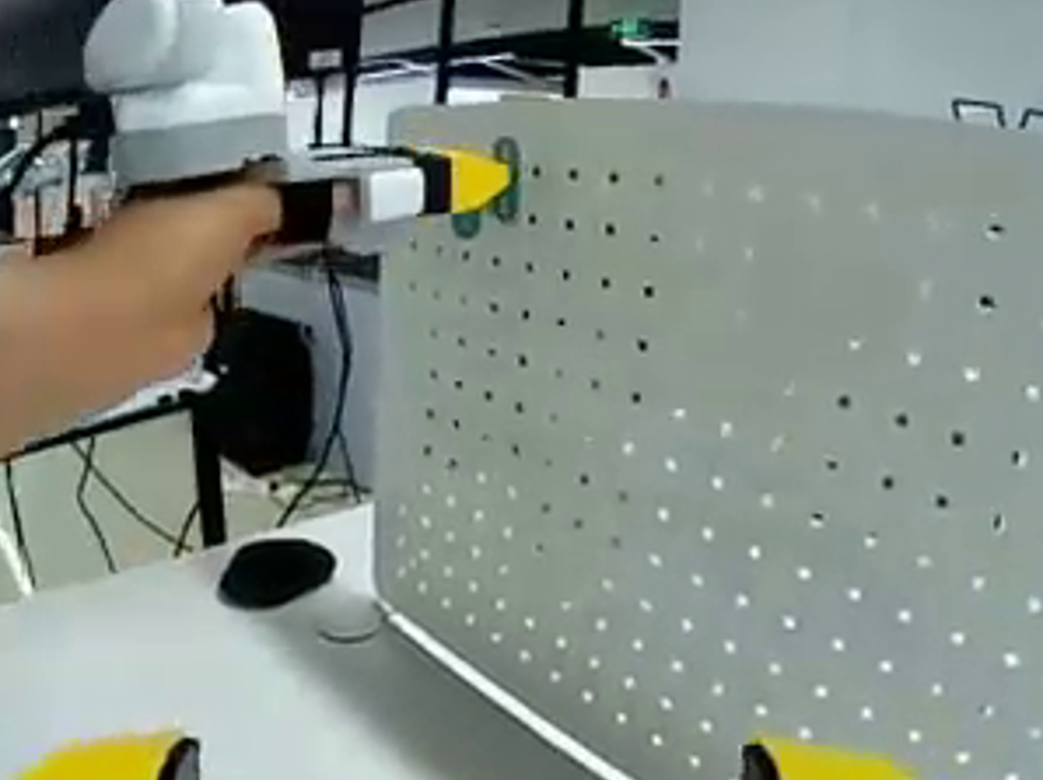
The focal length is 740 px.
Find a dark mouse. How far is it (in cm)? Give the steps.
Location: (271, 571)
Endpoints: (225, 573), (334, 573)
Apparent size = 334 - 225 = 109 px
Actual size ≈ 9.1 cm
Distance = focal length · actual size / apparent size = 740 · 9.1 / 109 = 61.8 cm
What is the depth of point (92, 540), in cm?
214.0
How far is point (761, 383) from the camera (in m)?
0.292
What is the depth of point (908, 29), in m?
2.086
